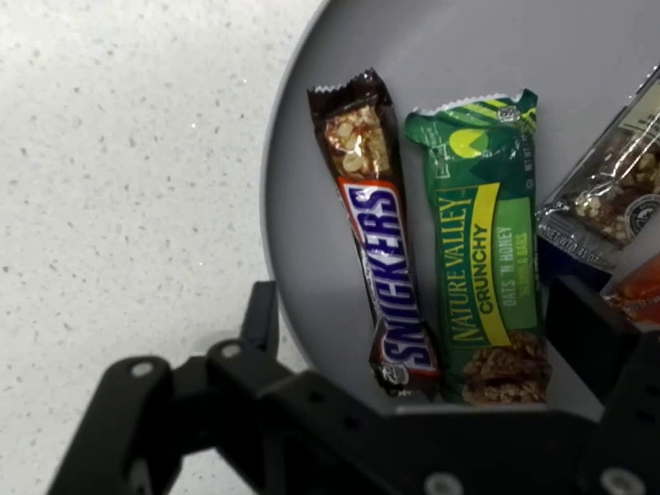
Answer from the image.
Is pixel x=546, y=359 more in the foreground than pixel x=75, y=292?
1. Yes 2. No
-> 1
is pixel x=462, y=329 closer than 34 cm to the camera
1. Yes 2. No
-> 1
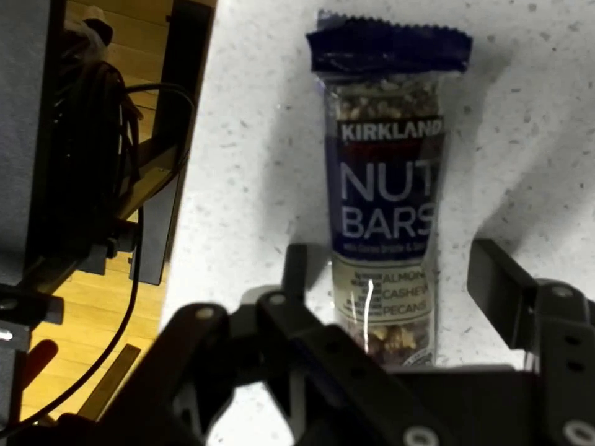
Is pixel x=355, y=93 more in the foreground than pixel x=99, y=219?
1. Yes 2. No
-> 1
is pixel x=420, y=71 closer than 20 cm to the camera
1. No 2. Yes
-> 2
